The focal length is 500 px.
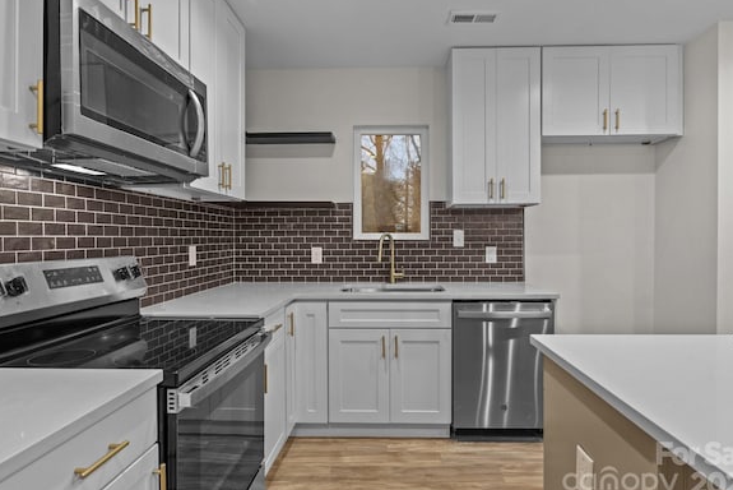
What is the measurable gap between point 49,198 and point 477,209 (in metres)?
2.59

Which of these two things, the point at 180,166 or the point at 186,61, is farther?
the point at 186,61

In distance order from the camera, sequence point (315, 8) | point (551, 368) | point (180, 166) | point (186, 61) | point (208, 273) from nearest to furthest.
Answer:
1. point (551, 368)
2. point (180, 166)
3. point (186, 61)
4. point (315, 8)
5. point (208, 273)

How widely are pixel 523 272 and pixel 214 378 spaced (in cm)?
256

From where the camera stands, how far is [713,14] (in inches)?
106

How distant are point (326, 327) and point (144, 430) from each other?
5.89 feet

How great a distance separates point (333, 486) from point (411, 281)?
5.06ft

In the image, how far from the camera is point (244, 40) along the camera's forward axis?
2937 millimetres

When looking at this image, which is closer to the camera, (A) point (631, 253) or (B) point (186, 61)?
(B) point (186, 61)

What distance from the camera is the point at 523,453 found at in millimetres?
2768

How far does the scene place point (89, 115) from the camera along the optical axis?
4.32 ft

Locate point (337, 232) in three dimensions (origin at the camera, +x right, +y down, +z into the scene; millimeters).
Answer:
(-211, -88, 3622)

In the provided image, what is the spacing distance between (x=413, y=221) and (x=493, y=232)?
0.58m

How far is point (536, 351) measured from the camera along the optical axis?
2.90 meters

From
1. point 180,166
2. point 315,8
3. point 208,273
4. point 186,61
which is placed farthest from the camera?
point 208,273

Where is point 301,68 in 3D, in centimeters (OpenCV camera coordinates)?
(-46, -126, 357)

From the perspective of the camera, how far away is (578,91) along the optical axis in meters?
3.13

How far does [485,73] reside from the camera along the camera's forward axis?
3.15 metres

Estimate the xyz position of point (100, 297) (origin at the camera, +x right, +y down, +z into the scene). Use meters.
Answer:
(-1.00, 0.20, 1.90)

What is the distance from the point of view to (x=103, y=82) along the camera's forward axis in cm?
139

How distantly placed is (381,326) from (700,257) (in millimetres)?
1969

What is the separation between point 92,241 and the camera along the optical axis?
2003 millimetres

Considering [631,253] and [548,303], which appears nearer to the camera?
[548,303]
